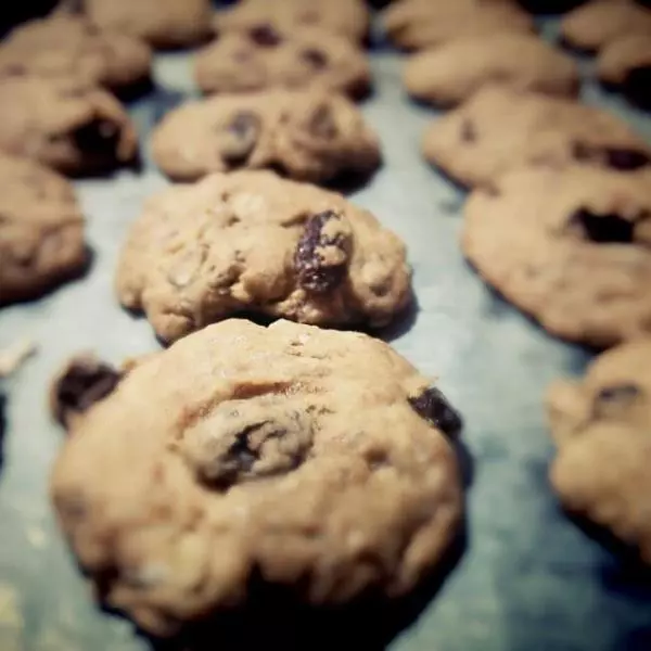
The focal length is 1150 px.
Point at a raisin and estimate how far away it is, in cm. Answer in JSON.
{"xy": [320, 254], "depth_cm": 21.6}
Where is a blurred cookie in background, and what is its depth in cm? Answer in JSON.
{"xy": [267, 137], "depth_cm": 25.5}
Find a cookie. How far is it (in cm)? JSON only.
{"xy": [259, 475], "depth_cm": 18.6}
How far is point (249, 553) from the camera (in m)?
0.18
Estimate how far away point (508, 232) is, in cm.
24.2
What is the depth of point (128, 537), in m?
0.18
